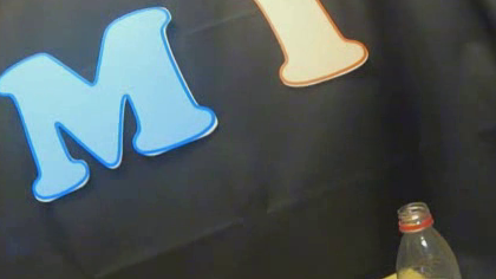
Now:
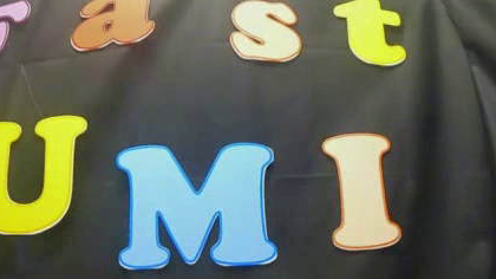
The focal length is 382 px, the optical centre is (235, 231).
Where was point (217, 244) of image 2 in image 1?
[138, 132]
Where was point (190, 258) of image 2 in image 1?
[112, 160]
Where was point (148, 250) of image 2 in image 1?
[61, 170]
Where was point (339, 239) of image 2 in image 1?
[289, 77]
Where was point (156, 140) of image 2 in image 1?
[30, 52]
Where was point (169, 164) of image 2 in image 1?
[51, 68]
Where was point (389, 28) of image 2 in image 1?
out of view
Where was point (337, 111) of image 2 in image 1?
out of view
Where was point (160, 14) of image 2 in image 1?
out of view
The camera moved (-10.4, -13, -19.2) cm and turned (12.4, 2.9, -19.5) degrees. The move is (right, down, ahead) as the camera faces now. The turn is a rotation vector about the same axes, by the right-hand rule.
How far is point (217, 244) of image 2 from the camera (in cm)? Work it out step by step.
Same point in image 1: (138, 132)
Lens distortion: too large to triangulate
Depth by eye ≈ 80.2 cm
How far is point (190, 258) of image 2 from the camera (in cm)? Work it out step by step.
Same point in image 1: (112, 160)
Lens distortion: too large to triangulate
Depth by eye ≈ 79.1 cm
